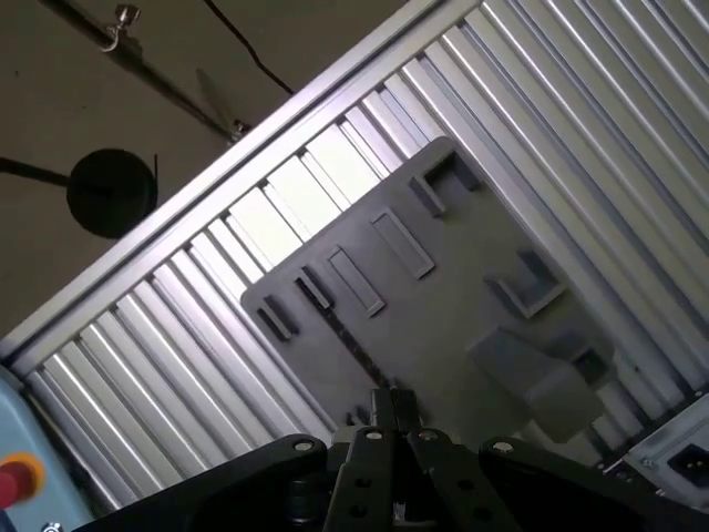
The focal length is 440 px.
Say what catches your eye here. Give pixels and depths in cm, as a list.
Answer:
- ram (346, 347): 33.9 cm

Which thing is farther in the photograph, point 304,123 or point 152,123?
point 152,123

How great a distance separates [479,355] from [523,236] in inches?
3.81

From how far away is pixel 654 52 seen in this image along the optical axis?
1.086 feet

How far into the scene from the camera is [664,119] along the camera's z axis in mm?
332

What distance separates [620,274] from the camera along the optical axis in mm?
337

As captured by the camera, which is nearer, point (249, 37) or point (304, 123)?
point (304, 123)

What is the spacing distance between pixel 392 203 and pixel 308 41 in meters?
0.977

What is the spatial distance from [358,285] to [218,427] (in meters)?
0.163

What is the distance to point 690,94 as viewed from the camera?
1.085ft

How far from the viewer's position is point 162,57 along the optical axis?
1.160m

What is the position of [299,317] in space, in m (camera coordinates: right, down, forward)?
(-0.043, 0.036, 0.339)

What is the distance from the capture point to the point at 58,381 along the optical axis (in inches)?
14.00

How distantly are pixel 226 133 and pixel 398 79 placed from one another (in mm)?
514

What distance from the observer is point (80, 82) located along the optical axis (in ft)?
3.859

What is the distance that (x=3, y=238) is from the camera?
1.230m

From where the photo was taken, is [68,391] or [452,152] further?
[68,391]

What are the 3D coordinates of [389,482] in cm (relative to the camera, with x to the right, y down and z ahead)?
(0.7, 4.3, 8.7)
